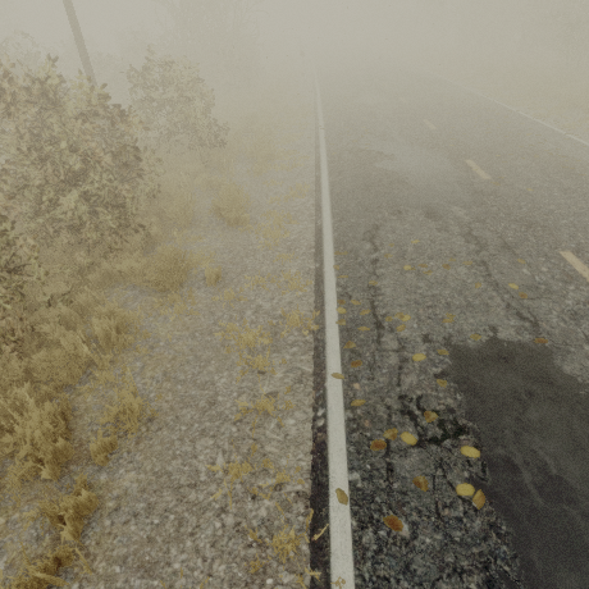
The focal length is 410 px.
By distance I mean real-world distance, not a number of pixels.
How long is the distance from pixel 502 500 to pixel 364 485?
1103 millimetres

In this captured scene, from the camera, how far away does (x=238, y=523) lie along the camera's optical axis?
11.6ft

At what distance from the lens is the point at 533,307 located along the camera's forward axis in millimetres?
5441

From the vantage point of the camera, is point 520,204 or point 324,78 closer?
point 520,204

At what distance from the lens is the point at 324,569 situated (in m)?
3.10

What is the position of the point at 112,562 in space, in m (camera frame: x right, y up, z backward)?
(-1.51, -2.21, -3.29)

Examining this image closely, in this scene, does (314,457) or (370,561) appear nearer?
(370,561)

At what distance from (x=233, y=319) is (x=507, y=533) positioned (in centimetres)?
405

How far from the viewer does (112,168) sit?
8142 mm

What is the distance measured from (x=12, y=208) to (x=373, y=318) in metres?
7.73

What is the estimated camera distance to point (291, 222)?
859 cm

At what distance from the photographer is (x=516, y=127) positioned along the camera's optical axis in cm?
1343

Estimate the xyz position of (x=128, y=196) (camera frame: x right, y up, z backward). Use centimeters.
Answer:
(-312, 184, -758)

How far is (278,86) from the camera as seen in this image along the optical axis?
21.9 meters

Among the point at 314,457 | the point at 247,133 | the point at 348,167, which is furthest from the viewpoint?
the point at 247,133

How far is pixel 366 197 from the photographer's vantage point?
9.12 m

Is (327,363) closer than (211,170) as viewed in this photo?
Yes

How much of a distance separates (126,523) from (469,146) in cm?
1205

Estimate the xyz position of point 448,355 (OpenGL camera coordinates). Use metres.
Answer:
(1.78, -0.71, -4.83)

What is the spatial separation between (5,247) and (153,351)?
8.63ft

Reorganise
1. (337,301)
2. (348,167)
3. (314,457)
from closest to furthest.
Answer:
(314,457) → (337,301) → (348,167)

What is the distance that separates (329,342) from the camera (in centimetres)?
523
